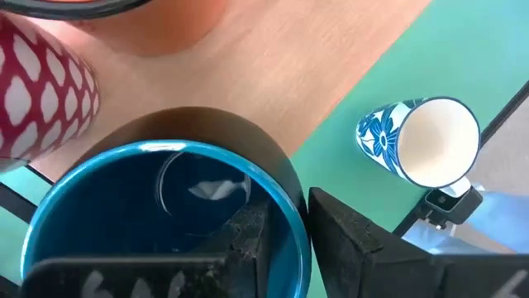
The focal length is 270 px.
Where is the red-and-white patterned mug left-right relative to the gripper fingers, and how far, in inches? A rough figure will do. left by 4
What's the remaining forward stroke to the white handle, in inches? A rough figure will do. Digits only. 5
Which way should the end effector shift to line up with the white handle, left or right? right
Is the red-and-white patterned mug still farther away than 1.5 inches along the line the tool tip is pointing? Nope.
